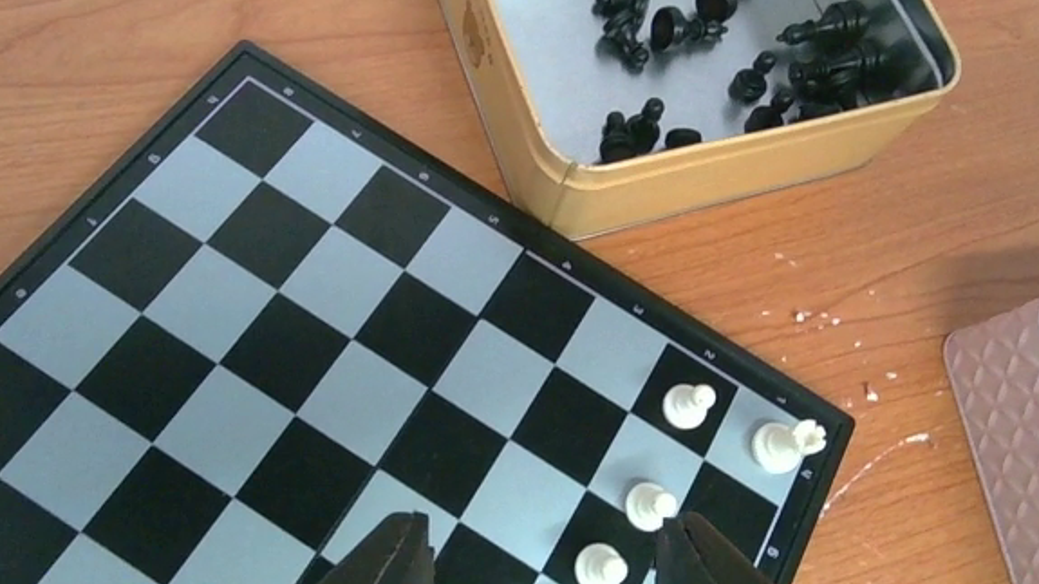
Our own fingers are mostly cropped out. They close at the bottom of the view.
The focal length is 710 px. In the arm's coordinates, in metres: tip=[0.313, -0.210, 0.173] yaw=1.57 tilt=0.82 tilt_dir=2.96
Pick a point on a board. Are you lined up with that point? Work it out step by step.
Board: at (237, 337)
Going straight down, the gripper lands at: (466, 569)
Error right in the image ~ -0.080 m
Error up in the image ~ 0.074 m
Image right, in the arm's axes = (cos(yaw), sin(yaw)) = (cos(1.57), sin(1.57)) = (0.001, 1.000)
Image up, in the arm's axes = (-sin(yaw), cos(yaw)) = (-1.000, 0.001)
Move = error right * image right + error up * image up = -0.080 * (0.001, 1.000) + 0.074 * (-1.000, 0.001) = (-0.074, -0.080) m
Goal = tip + move = (0.313, -0.210) + (-0.074, -0.080) = (0.239, -0.290) m
Length of the move = sqrt((-0.074)**2 + (-0.080)**2) = 0.109 m
Lined up (within 0.02 m)? 0.109 >= 0.02, so no
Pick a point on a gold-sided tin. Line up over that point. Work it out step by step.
Gold-sided tin: at (687, 183)
Going straight down, the gripper lands at: (466, 569)
Error right in the image ~ 0.079 m
Error up in the image ~ 0.138 m
Image right, in the arm's axes = (cos(yaw), sin(yaw)) = (cos(1.57), sin(1.57)) = (0.001, 1.000)
Image up, in the arm's axes = (-sin(yaw), cos(yaw)) = (-1.000, 0.001)
Move = error right * image right + error up * image up = 0.079 * (0.001, 1.000) + 0.138 * (-1.000, 0.001) = (-0.138, 0.079) m
Goal = tip + move = (0.313, -0.210) + (-0.138, 0.079) = (0.175, -0.131) m
Length of the move = sqrt((-0.138)**2 + 0.079**2) = 0.159 m
Already lined up (within 0.02 m)? 0.159 >= 0.02, so no
